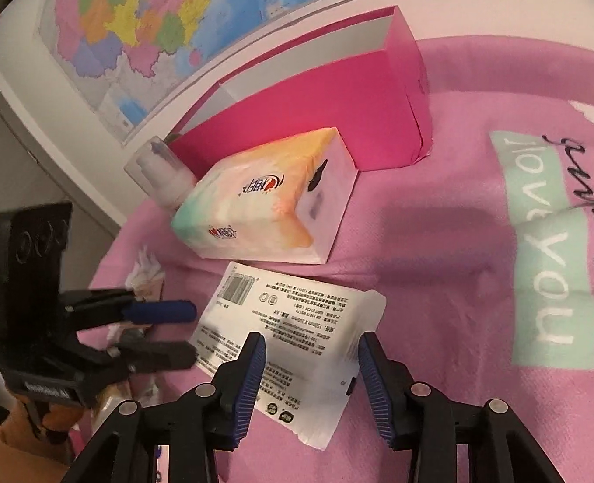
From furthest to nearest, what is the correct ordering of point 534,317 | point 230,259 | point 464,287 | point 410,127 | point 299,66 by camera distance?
point 299,66
point 230,259
point 410,127
point 464,287
point 534,317

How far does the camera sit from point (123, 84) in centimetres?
47.2

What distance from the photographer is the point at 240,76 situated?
33.7 cm

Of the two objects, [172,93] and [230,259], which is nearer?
[230,259]

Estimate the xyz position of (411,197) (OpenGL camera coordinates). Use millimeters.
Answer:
(75, 31, -166)

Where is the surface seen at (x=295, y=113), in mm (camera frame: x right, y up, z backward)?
(-2, 91, -177)

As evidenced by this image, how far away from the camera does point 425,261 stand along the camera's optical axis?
128 mm

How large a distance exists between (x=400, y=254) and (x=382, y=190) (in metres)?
0.063

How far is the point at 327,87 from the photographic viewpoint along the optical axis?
0.493ft

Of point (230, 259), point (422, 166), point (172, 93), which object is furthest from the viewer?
point (172, 93)

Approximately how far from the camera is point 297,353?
0.123 m

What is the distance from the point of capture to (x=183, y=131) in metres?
0.315

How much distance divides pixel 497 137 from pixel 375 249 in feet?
0.469

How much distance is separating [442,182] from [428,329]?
0.102 meters

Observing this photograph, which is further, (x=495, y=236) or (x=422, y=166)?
(x=422, y=166)

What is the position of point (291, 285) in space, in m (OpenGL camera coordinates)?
(-0.003, -0.025, -0.152)

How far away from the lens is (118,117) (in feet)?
1.933

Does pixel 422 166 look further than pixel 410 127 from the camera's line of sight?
Yes

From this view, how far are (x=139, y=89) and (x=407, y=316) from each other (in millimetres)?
679

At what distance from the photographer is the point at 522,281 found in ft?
0.309

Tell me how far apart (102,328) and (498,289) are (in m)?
0.429

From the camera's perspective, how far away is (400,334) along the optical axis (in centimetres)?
11.5

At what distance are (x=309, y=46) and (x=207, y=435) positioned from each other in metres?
0.366
